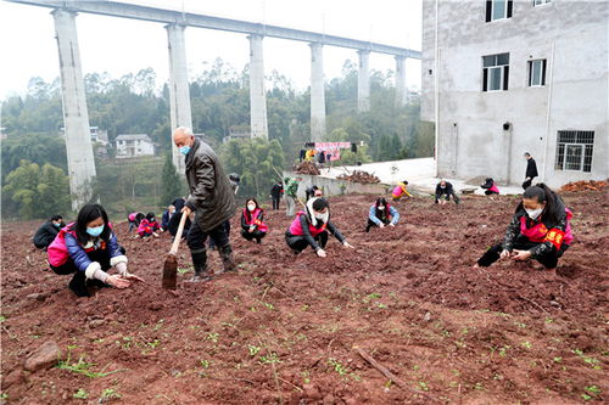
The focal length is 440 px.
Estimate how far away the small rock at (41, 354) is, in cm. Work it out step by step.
Edges: (24, 366), (61, 349)
True size ≈ 26.4 cm
Size in pixels = √((61 − 24)² + (366 − 349)²) = 41 px
Distance from the camera = focal length × true size ÷ size in pixels = 440 × 26.4 ÷ 41 = 283.3 cm
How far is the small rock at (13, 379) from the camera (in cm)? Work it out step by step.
Edges: (1, 383), (26, 373)
True size ≈ 16.0 cm
Size in pixels = √((26 − 1)² + (383 − 373)²) = 27 px
Distance from the camera = focal length × true size ÷ size in pixels = 440 × 16.0 ÷ 27 = 260.7 cm
